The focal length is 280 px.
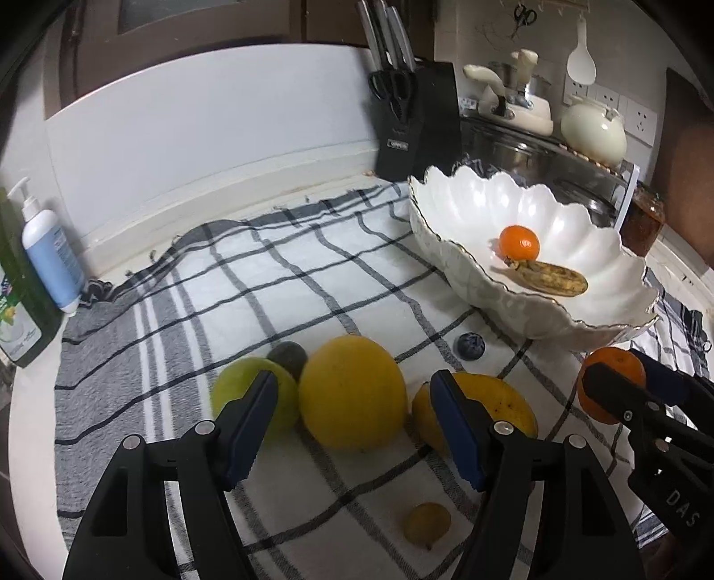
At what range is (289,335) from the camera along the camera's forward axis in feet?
0.654

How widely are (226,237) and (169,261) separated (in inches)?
2.95

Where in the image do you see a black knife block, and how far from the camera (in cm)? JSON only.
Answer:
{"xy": [417, 121], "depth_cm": 34.9}

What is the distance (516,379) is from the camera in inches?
6.58

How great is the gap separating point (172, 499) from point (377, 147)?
0.560 m

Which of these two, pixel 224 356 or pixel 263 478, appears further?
pixel 224 356

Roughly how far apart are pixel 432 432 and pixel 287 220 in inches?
11.40

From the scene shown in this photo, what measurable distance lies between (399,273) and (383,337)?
7.8 centimetres

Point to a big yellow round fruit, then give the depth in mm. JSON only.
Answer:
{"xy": [353, 393], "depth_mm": 112}

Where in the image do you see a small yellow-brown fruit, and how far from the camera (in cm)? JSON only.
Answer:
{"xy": [427, 522], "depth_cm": 9.5}

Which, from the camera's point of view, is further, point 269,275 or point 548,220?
point 548,220

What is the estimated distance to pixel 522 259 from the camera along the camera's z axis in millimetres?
240

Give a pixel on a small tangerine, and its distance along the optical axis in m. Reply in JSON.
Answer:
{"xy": [519, 242], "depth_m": 0.236}

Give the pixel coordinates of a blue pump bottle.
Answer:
(51, 254)

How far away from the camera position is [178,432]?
0.137 meters

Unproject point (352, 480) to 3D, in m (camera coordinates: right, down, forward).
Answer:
(-0.001, 0.094, 0.125)

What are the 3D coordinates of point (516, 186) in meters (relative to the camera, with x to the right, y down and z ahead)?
(0.226, -0.162, 0.308)

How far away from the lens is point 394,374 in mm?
125

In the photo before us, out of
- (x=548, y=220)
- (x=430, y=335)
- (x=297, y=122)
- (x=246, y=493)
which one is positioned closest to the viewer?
(x=246, y=493)

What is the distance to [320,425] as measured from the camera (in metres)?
0.112

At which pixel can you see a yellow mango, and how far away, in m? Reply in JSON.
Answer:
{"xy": [500, 406], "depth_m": 0.121}

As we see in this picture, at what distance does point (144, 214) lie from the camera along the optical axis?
28.1 centimetres

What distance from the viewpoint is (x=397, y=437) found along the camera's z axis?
14.4 cm
